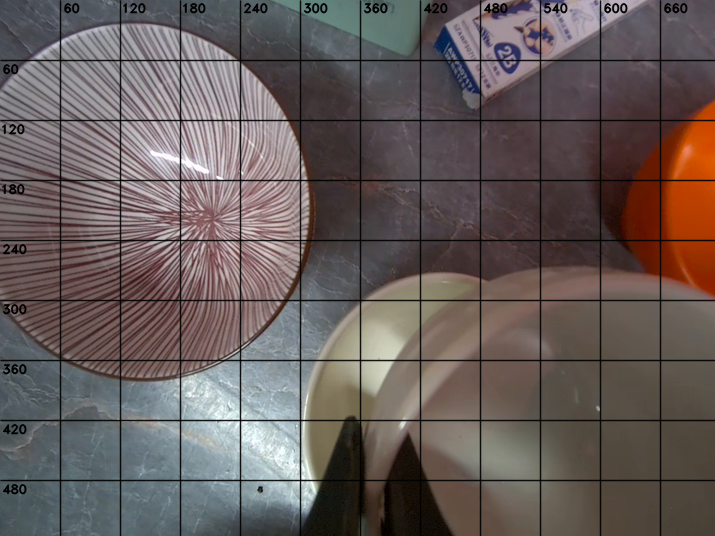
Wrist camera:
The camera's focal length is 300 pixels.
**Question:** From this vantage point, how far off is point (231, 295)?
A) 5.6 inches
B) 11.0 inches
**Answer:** A) 5.6 inches

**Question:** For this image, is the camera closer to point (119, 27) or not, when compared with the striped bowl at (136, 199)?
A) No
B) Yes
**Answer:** B) Yes

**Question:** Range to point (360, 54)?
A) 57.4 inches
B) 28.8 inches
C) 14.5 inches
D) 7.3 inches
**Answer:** D) 7.3 inches

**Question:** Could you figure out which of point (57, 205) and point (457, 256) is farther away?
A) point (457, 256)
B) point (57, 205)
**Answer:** A) point (457, 256)

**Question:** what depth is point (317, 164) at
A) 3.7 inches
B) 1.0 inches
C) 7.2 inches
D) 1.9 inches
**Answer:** C) 7.2 inches

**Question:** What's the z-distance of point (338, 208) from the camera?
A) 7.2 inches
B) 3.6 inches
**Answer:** A) 7.2 inches

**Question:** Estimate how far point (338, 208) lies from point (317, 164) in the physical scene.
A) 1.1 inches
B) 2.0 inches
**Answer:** A) 1.1 inches

